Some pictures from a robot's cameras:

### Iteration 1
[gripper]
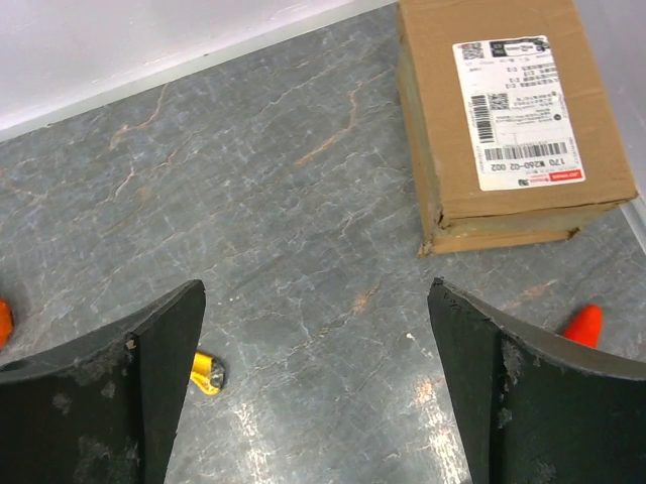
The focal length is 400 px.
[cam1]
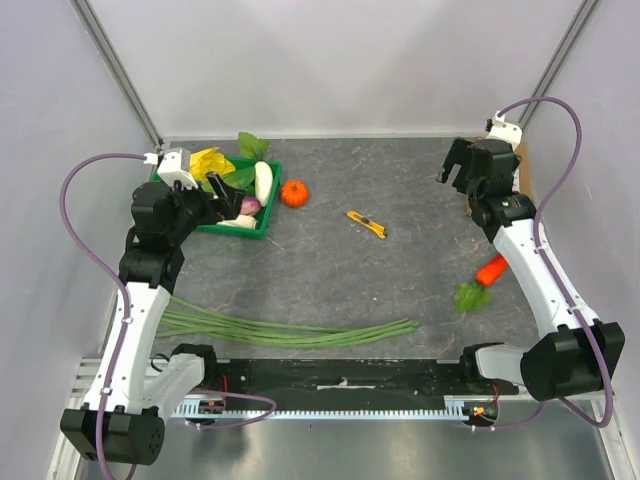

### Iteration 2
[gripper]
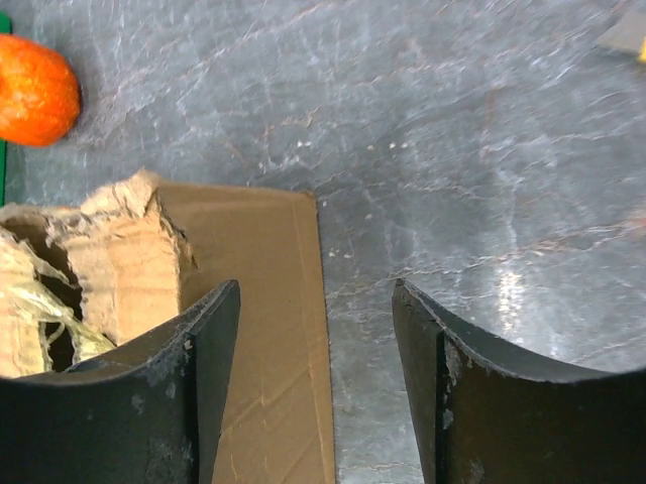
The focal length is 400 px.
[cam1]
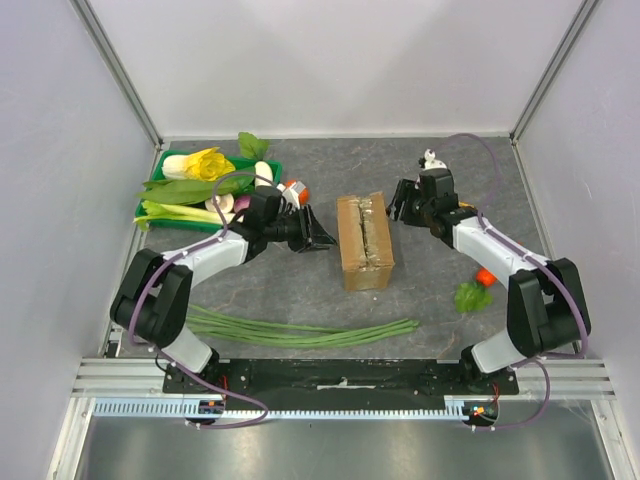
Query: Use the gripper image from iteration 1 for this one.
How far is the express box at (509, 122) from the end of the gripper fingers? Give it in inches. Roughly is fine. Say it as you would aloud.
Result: nine inches
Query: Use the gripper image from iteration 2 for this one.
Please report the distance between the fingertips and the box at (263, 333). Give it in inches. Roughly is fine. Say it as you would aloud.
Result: two inches
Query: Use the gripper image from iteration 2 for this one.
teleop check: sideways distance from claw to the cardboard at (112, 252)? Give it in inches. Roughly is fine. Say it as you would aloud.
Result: three inches to the left
